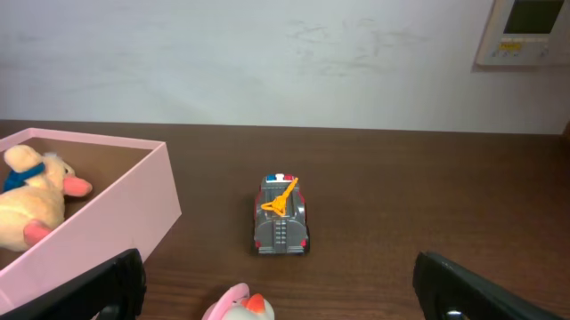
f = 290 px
fingertip plane to the box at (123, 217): 139 mm
Image vertical correction to aim the jaws at the pink-and-white duck toy: down
the box lateral offset from jaws: left 143 mm
